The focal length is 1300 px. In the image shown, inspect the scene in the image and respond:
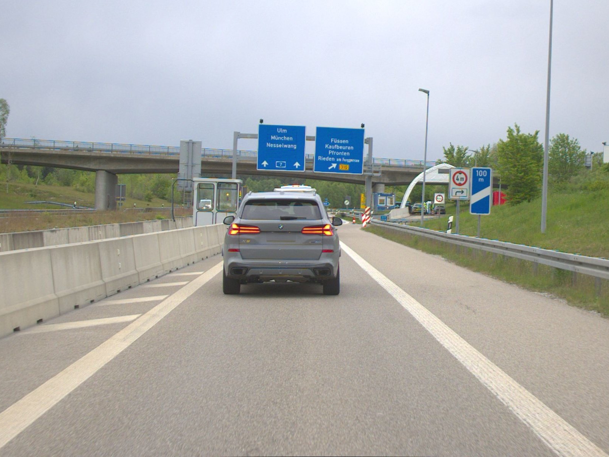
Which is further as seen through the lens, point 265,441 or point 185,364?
point 185,364

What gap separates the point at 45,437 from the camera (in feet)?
28.1

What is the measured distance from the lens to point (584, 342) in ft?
49.1

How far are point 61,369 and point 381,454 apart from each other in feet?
15.8

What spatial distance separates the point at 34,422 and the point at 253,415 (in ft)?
5.15

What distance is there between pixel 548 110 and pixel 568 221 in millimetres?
13957

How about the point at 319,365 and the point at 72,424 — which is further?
the point at 319,365

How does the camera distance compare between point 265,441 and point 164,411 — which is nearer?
point 265,441

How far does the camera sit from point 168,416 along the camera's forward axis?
946 cm

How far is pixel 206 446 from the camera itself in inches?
325

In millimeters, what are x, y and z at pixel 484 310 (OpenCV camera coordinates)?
(2694, 1213, 19470)

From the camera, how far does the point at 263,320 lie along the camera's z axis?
1746 cm

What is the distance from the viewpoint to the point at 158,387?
429 inches

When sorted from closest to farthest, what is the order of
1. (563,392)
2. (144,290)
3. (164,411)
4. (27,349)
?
(164,411), (563,392), (27,349), (144,290)

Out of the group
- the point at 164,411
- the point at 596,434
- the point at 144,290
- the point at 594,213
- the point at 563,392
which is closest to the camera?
the point at 596,434

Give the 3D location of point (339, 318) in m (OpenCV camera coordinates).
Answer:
(0.48, 1.22, 17.74)

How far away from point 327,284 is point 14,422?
42.0 feet

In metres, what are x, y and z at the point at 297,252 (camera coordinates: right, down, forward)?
(-0.12, 0.38, 20.78)

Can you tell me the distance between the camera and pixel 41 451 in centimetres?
810

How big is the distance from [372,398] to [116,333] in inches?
227

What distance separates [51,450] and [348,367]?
473 centimetres

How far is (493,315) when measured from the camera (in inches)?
733

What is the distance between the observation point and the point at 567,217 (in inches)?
2259
